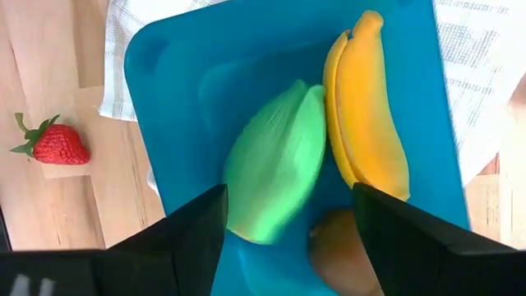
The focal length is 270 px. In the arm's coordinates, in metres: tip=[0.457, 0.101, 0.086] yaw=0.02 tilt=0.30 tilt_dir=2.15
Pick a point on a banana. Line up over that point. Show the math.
Banana: at (367, 150)
Where the gripper would land: (296, 182)
Offset right in the picture ≈ 0.035 m
Offset up in the picture ≈ 0.014 m
Picture right, in the arm's axes = (cos(yaw), sin(yaw)) = (cos(0.02), sin(0.02)) = (1.000, 0.020)
Picture up, in the arm's axes = (-sin(yaw), cos(yaw)) = (-0.020, 1.000)
Move = offset right * picture right + offset up * picture up = 0.035 * (1.000, 0.020) + 0.014 * (-0.020, 1.000) = (0.035, 0.015) m
Goal = tip + move = (0.457, 0.101) + (0.035, 0.015) = (0.492, 0.116) m
Length of the move = sqrt(0.035^2 + 0.015^2) = 0.038 m
Lined up before the move (within 0.02 m)? 0.038 >= 0.02, so no
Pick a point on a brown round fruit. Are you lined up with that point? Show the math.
Brown round fruit: at (339, 258)
Where the gripper would land: (296, 182)
Offset right in the picture ≈ 0.023 m
Offset up in the picture ≈ -0.045 m
Picture right, in the arm's axes = (cos(yaw), sin(yaw)) = (cos(0.02), sin(0.02)) = (1.000, 0.020)
Picture up, in the arm's axes = (-sin(yaw), cos(yaw)) = (-0.020, 1.000)
Move = offset right * picture right + offset up * picture up = 0.023 * (1.000, 0.020) + (-0.045) * (-0.020, 1.000) = (0.024, -0.045) m
Goal = tip + move = (0.457, 0.101) + (0.024, -0.045) = (0.481, 0.056) m
Length of the move = sqrt(0.024^2 + (-0.045)^2) = 0.051 m
Lined up (within 0.02 m)? 0.051 >= 0.02, so no
